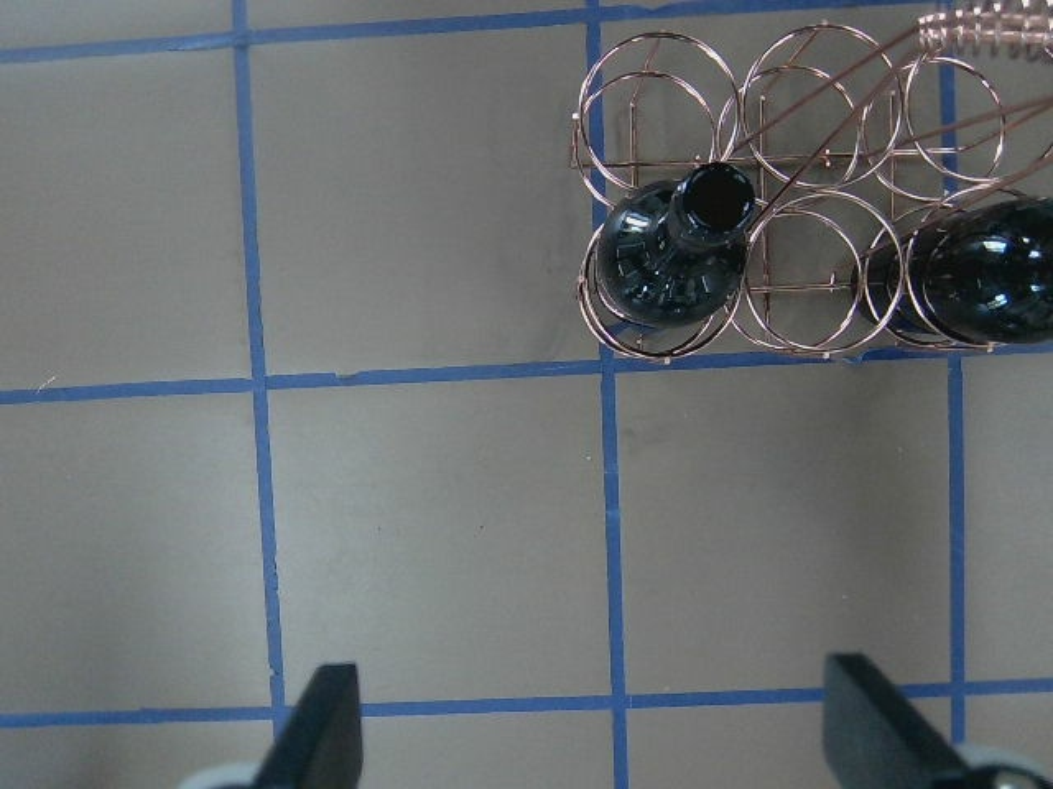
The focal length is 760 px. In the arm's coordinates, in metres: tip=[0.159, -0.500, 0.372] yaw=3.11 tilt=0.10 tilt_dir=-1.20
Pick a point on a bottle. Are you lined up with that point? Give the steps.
Bottle: at (655, 280)
Where the gripper would land: (570, 477)
Offset right in the image ≈ 0.039 m
Offset up in the image ≈ 0.110 m
Image right, in the arm's axes = (cos(yaw), sin(yaw)) = (cos(3.11), sin(3.11)) = (-1.000, 0.032)
Image up, in the arm's axes = (-sin(yaw), cos(yaw)) = (-0.032, -1.000)
Move = offset right × image right + offset up × image up = 0.039 × (-1.000, 0.032) + 0.110 × (-0.032, -1.000) = (-0.043, -0.109) m
New position = tip + move = (0.159, -0.500) + (-0.043, -0.109) = (0.116, -0.609) m
Length of the move = √((-0.043)² + (-0.109)²) = 0.117 m
Lined up (within 0.02 m)? 0.117 ≥ 0.02, so no
